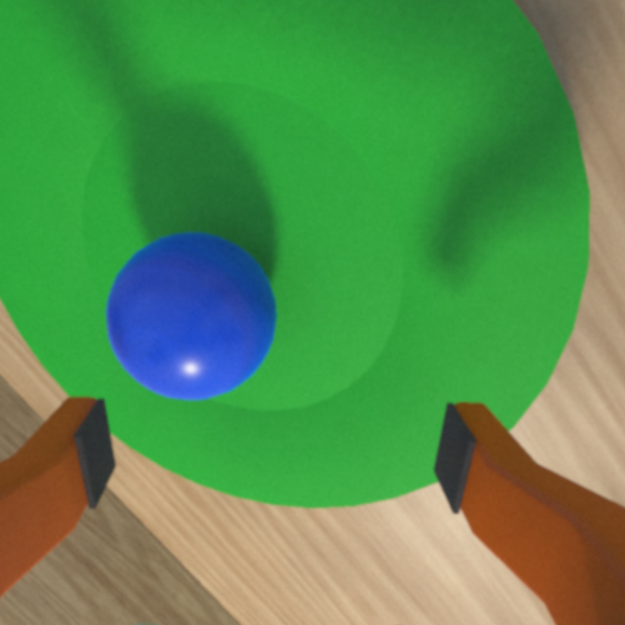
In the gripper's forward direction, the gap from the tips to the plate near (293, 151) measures 2 inches.
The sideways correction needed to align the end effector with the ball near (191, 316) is 1 inch left.
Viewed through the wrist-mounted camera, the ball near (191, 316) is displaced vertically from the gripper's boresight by 1 inch up.
